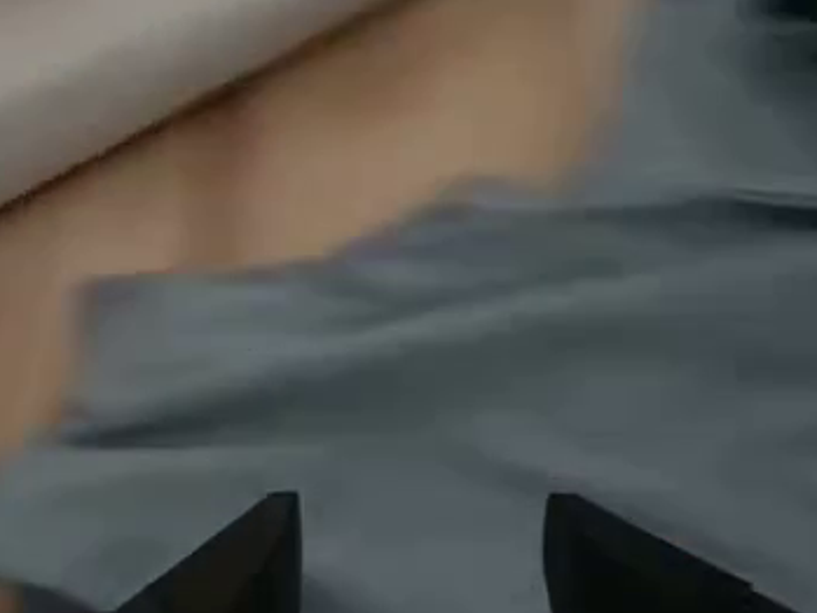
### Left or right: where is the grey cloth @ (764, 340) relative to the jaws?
Right

